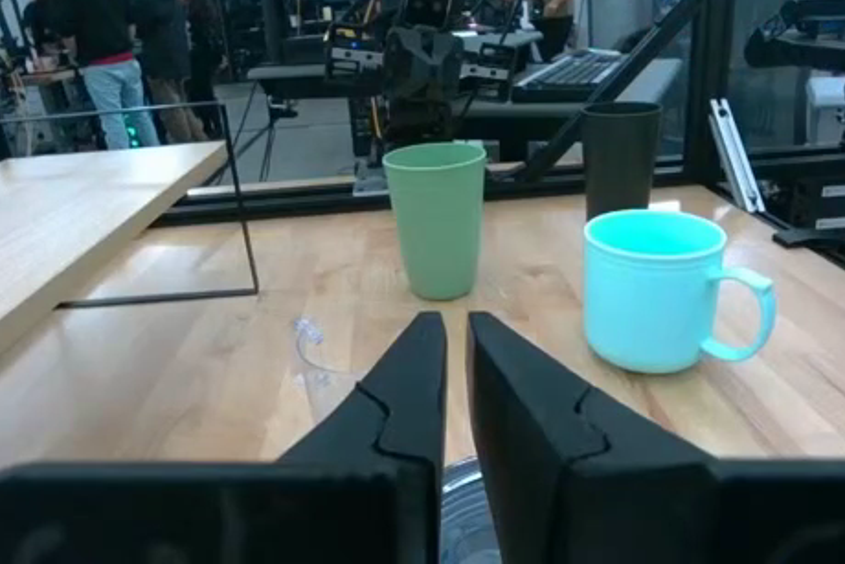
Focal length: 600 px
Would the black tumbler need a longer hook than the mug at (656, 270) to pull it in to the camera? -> yes
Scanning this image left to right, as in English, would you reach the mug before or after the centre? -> after
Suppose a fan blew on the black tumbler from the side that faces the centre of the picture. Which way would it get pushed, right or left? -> right
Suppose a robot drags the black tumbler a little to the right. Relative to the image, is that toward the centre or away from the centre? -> away from the centre
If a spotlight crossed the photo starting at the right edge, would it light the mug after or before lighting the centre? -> before
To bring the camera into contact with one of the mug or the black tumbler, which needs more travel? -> the black tumbler
